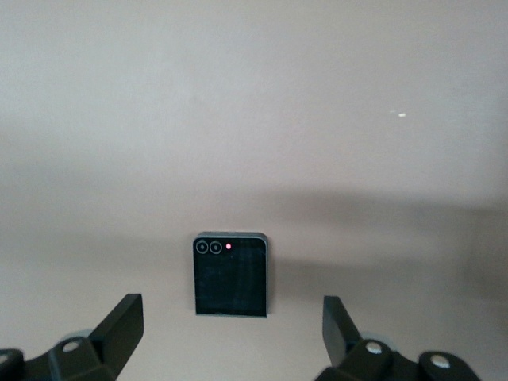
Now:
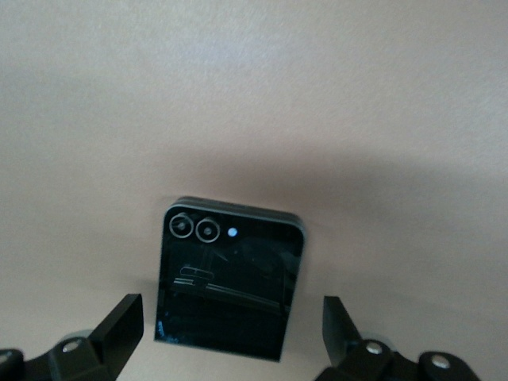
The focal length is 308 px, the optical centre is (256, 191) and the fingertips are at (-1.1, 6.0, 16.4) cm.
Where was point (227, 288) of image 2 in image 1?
[229, 277]
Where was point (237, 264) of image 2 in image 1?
[233, 263]
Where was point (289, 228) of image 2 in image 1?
[258, 240]
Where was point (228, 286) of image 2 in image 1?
[230, 276]
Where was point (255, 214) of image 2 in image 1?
[239, 235]
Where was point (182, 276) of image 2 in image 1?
[205, 273]
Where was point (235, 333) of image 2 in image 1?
[238, 300]
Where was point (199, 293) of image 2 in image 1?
[216, 281]
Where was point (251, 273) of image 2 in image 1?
[242, 266]
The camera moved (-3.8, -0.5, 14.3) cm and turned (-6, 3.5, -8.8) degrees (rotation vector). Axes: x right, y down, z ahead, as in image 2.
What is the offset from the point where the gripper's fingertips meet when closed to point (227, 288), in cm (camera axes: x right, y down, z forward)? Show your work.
In image 1: (229, 277)
Lens distortion: small
Without the rotation = (229, 277) rotated by (6, -3.5, 8.8) degrees = (201, 237)
Parallax in y = 237 - 288 = -51 px
Pixels from centre = 237 - 191 = 46 px
Depth = (focal length * move down - pixels from centre * move ahead) / parallax = (308 * (-0.5) - 46 * 14.3) / (-51) = (-154 - 657.8) / (-51) = -811.8 / (-51) = 15.9 cm
Right of the camera = (x - centre x) * depth / focal length = (227 - 256) * 15.9 / 308 = -1.5 cm
Down from the camera = (y - centre y) * depth / focal length = (288 - 191) * 15.9 / 308 = 5.0 cm
Offset = (right, down, depth) - fingertips = (-1.5, 5.0, 15.9) - (-1.1, 6.0, 16.4) = (-0.4, -1.0, -0.5) cm
Between the fingers? maybe
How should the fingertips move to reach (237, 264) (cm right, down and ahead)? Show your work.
In image 1: (233, 263)
Lens distortion: small
Without the rotation = (233, 263) rotated by (6, -3.5, 8.8) degrees = (206, 224)
Parallax in y = 224 - 264 = -40 px
Pixels from centre = 224 - 191 = 33 px
Depth = (focal length * move down - pixels from centre * move ahead) / parallax = (308 * (-0.5) - 33 * 14.3) / (-40) = (-154 - 471.9) / (-40) = -625.9 / (-40) = 15.6 cm
Right of the camera = (x - centre x) * depth / focal length = (237 - 256) * 15.6 / 308 = -1.0 cm
Down from the camera = (y - centre y) * depth / focal length = (264 - 191) * 15.6 / 308 = 3.7 cm
Offset = (right, down, depth) - fingertips = (-1.0, 3.7, 15.6) - (-1.1, 6.0, 16.4) = (0.1, -2.3, -0.8) cm
Between the fingers? no
